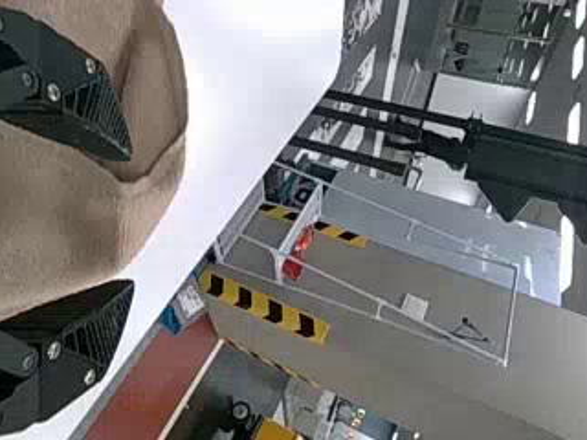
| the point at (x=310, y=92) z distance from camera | 0.70 metres |
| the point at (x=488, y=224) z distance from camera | 2.62 metres |
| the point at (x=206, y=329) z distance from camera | 2.66 metres |
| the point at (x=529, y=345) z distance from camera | 2.01 metres |
